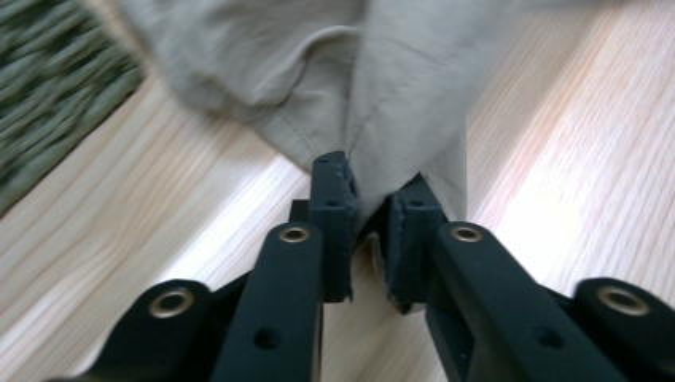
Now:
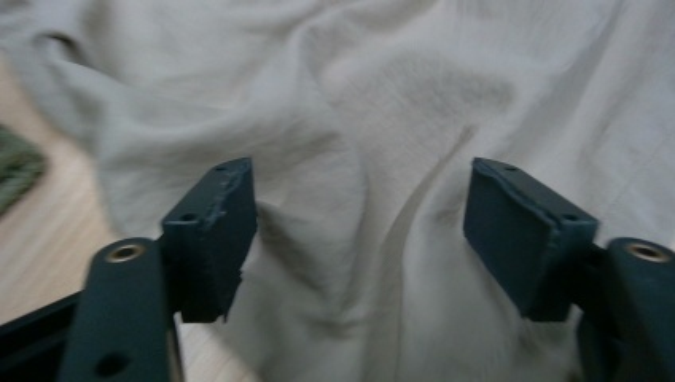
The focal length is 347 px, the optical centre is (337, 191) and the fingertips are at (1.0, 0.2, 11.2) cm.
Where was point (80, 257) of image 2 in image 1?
[176, 155]
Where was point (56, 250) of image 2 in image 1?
[155, 150]
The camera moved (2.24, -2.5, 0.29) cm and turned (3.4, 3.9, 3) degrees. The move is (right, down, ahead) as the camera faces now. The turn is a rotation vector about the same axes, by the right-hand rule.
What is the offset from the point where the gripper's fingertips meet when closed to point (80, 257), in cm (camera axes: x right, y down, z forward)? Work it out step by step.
In image 1: (176, 155)
Lens distortion: small
Corrected for the turn = (176, 155) rotated by (-3.4, -3.9, -3) degrees = (146, 184)
Shift in y = 184 - 257 = -73 px
Pixels from centre = 184 - 191 = -7 px
Depth = (focal length * move down - pixels from centre * move ahead) / shift = (347 * (-2.5) - (-7) * 0.29) / (-73) = (-867.5 - (-2.03)) / (-73) = -865.47 / (-73) = 11.9 cm
Right of the camera = (x - centre x) * depth / focal length = (80 - 337) * 11.9 / 347 = -8.8 cm
Down from the camera = (y - centre y) * depth / focal length = (257 - 191) * 11.9 / 347 = 2.3 cm
Offset = (right, down, depth) - fingertips = (-8.8, 2.3, 11.9) - (1.0, 0.2, 11.2) = (-9.8, 2.1, 0.7) cm
Would closing now pinch that exact spot? no
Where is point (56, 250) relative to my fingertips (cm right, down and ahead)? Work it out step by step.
In image 1: (155, 150)
Lens distortion: small
Corrected for the turn = (155, 150) rotated by (-3.4, -3.9, -3) degrees = (123, 180)
Shift in y = 180 - 250 = -70 px
Pixels from centre = 180 - 191 = -11 px
Depth = (focal length * move down - pixels from centre * move ahead) / shift = (347 * (-2.5) - (-11) * 0.29) / (-70) = (-867.5 - (-3.19)) / (-70) = -864.31 / (-70) = 12.3 cm
Right of the camera: about -10.1 cm
Down from the camera: about 2.1 cm
Offset = (right, down, depth) - fingertips = (-10.1, 2.1, 12.3) - (1.0, 0.2, 11.2) = (-11.1, 1.9, 1.1) cm
Would closing now pinch that exact spot? no
